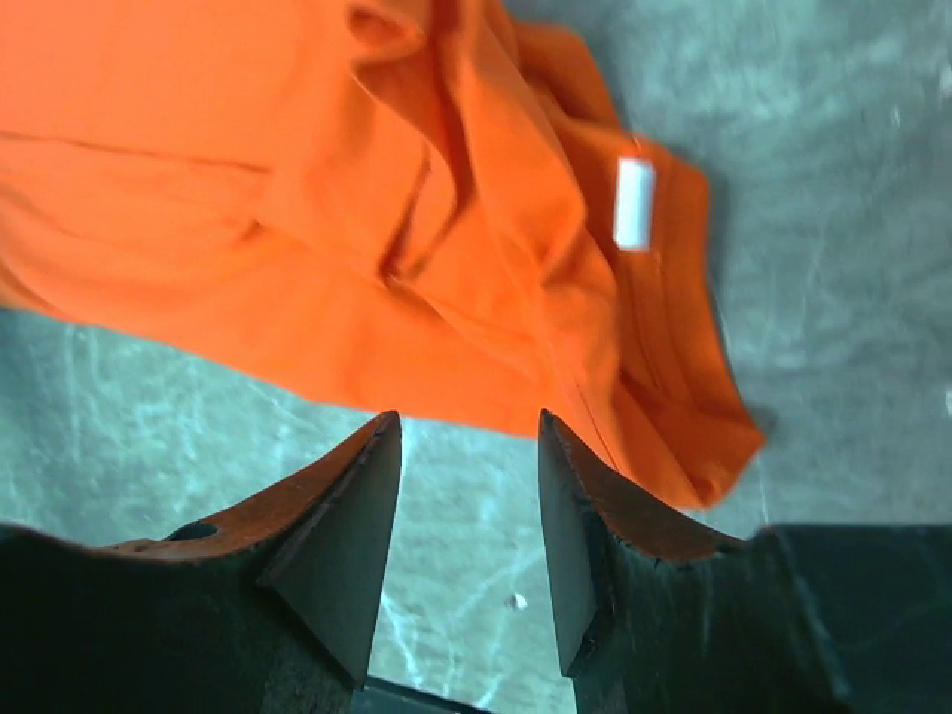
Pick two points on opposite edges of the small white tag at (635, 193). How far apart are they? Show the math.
Real span ≈ 2.7 cm
Edge pixels: (630, 250), (638, 160)
Apparent span = √((638 − 630)² + (250 − 160)²) = 90 px
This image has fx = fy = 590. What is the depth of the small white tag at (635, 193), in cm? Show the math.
Distance = focal length × real span ÷ apparent span = 590 × 2.7 ÷ 90 = 17.7 cm
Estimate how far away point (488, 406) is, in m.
0.262
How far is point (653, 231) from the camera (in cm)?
18.9
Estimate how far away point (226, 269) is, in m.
0.313
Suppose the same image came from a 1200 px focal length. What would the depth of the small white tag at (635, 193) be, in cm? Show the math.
Distance = focal length × real span ÷ apparent span = 1200 × 2.7 ÷ 90 = 36.0 cm
